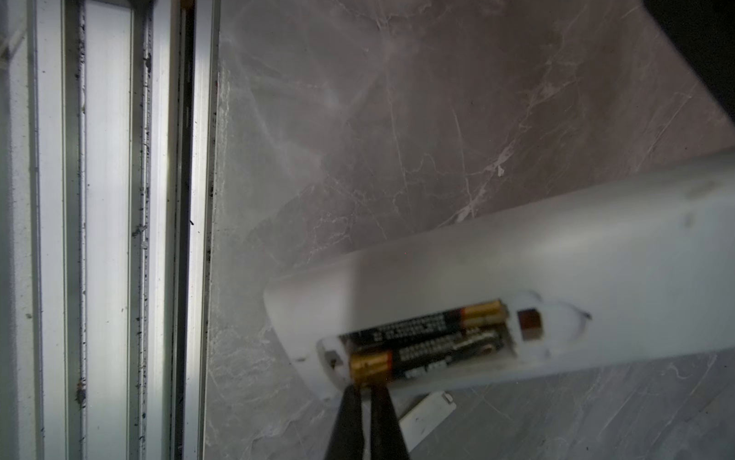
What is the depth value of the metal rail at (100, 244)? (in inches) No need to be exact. 7 inches
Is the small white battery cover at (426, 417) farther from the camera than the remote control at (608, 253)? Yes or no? yes
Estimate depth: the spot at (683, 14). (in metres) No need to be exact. 0.07 metres
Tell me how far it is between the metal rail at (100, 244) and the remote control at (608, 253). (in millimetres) 228 millimetres
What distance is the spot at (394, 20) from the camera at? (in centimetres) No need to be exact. 20 centimetres
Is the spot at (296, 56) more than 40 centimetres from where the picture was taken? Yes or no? no
